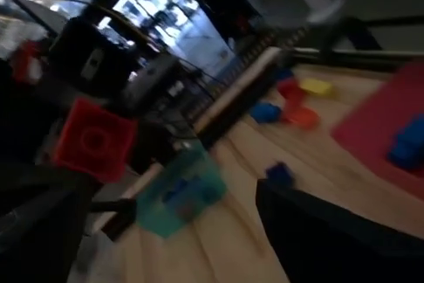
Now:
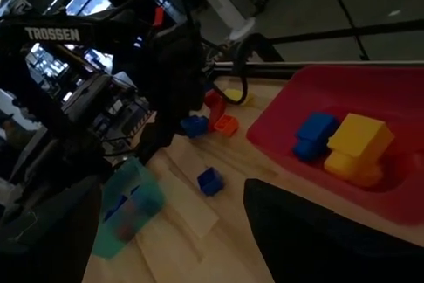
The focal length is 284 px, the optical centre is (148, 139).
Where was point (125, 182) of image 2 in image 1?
[186, 167]
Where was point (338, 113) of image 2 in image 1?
out of view
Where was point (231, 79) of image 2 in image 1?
[313, 68]
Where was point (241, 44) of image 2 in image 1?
[329, 29]
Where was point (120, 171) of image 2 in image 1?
[182, 156]
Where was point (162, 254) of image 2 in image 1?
[220, 242]
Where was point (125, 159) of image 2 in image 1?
[186, 145]
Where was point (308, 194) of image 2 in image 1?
[401, 205]
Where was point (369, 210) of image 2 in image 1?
out of view
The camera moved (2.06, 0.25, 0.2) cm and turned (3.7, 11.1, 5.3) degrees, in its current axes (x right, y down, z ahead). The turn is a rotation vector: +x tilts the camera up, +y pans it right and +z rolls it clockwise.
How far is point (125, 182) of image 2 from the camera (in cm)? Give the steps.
In image 1: (186, 167)
Lens distortion: small
Corrected for the turn = (186, 167) rotated by (-3.7, -11.1, -5.3) degrees = (134, 184)
Disparity in x = 134 - 125 = 9 px, too small to triangulate
Depth by eye: about 63.2 cm
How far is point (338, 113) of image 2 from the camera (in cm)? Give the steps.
In image 1: out of view, so can't triangulate
Depth by eye: about 35.6 cm
